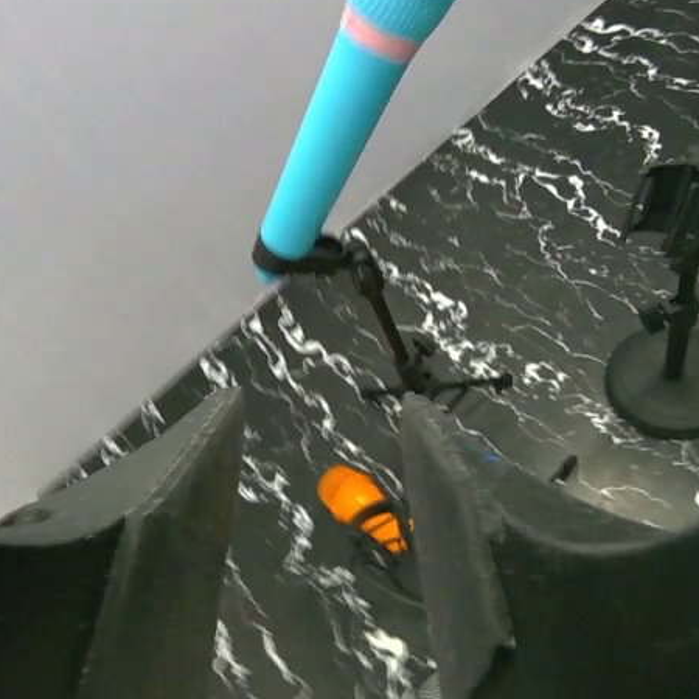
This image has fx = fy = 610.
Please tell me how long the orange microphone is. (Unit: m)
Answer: close to 0.111 m
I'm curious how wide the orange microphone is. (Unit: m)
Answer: Approximately 0.043 m.
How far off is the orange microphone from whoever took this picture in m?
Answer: It's about 0.598 m away.
